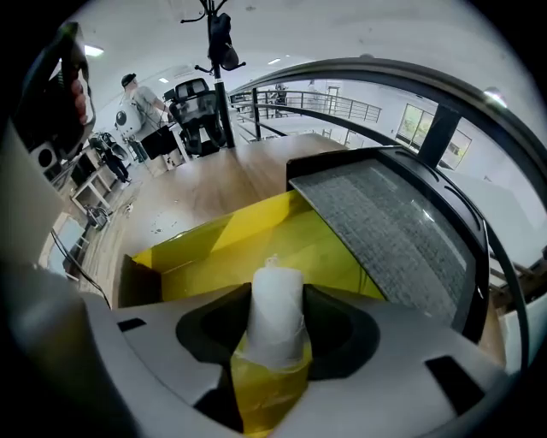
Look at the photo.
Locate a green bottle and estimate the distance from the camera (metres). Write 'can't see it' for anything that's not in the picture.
can't see it

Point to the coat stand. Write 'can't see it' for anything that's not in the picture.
<224, 111>

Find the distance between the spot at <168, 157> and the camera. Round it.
Roughly 1.45 m.

